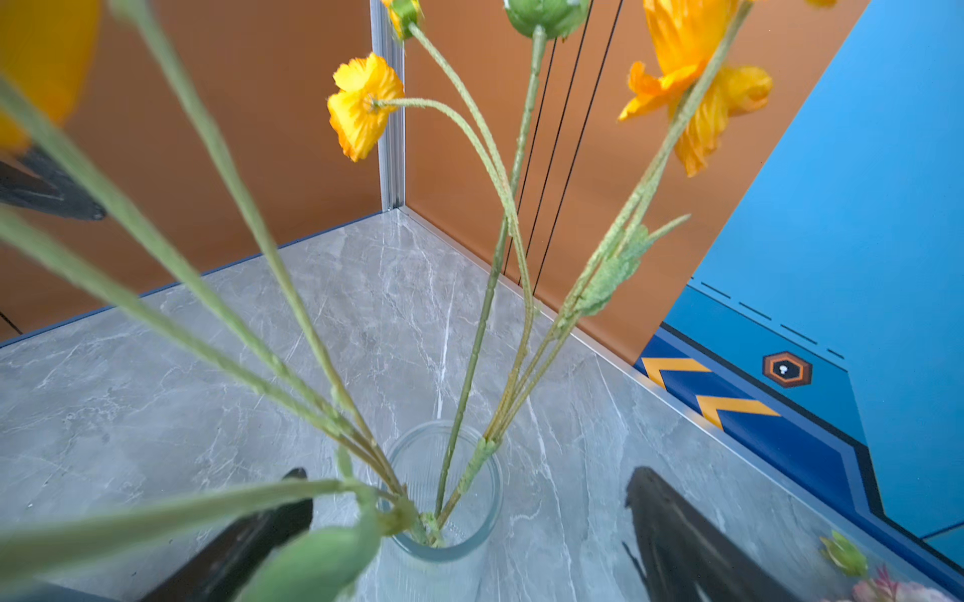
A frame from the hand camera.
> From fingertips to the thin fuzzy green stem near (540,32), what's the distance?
0.191 m
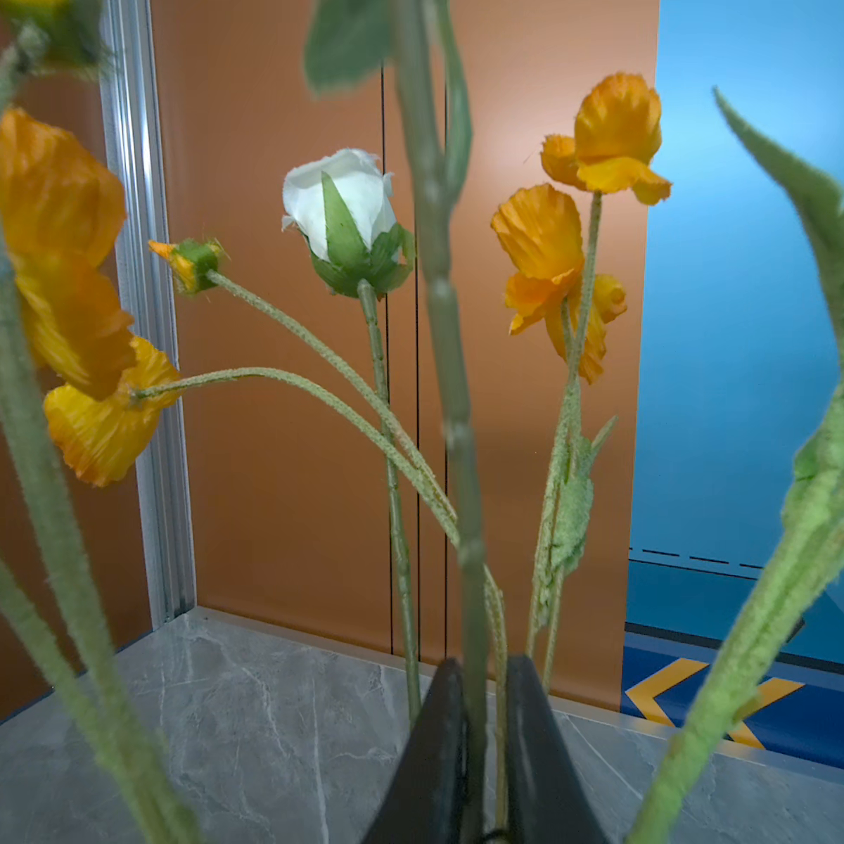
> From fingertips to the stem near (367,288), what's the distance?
0.165 m
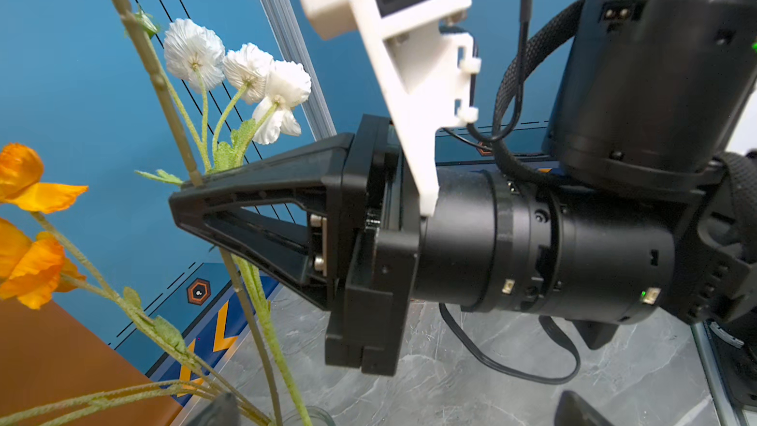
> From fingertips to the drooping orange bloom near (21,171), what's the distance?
0.232 m
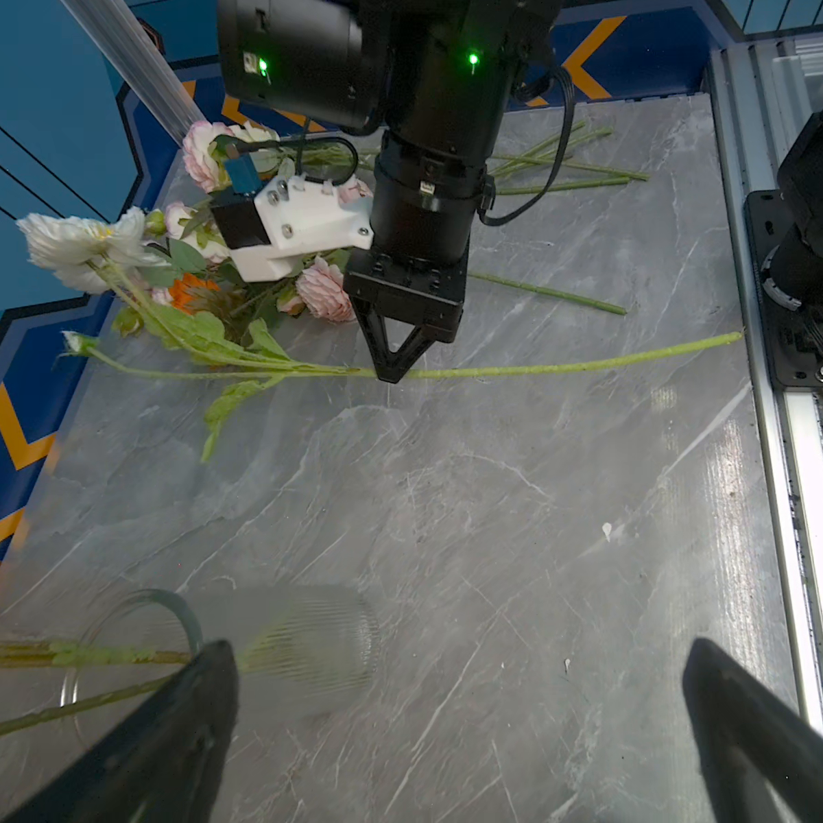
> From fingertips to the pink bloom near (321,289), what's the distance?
0.424 m
